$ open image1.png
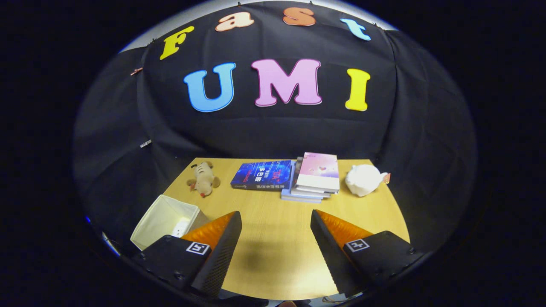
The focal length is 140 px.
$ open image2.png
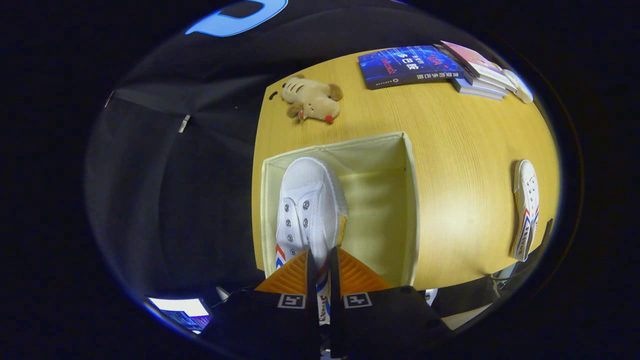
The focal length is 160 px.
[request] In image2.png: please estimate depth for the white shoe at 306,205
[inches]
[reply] 6.2 inches
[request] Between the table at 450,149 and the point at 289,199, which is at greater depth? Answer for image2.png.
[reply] The table at 450,149
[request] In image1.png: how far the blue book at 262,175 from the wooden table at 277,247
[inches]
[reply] 14.3 inches
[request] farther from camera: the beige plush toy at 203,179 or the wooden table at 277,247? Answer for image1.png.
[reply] The beige plush toy
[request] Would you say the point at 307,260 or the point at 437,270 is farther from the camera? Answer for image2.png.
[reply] The point at 437,270
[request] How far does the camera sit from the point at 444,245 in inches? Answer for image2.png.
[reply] 9.3 inches
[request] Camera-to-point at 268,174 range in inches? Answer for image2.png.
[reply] 9.1 inches
